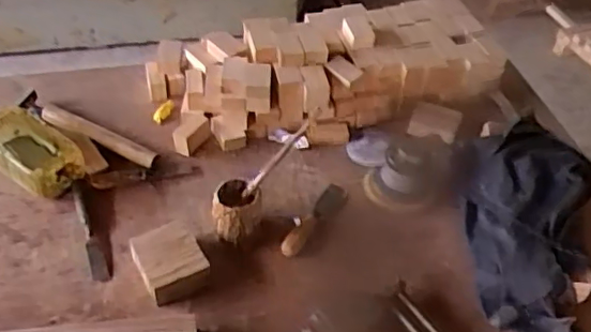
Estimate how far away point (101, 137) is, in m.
1.023
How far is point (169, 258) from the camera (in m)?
0.860
